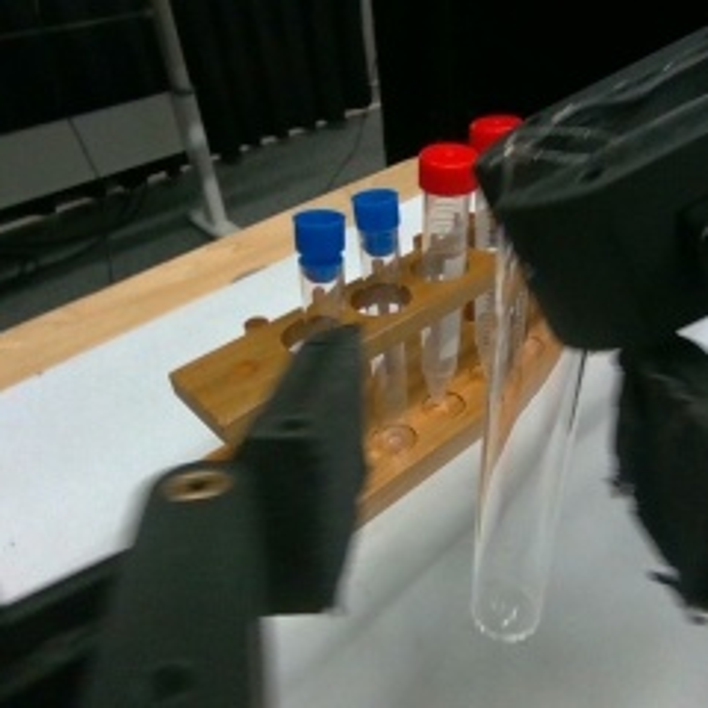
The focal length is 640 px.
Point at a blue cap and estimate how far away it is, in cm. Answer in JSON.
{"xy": [317, 222], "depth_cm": 19.7}
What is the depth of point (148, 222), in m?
1.938
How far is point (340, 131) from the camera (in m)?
2.492
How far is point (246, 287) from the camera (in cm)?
40.9
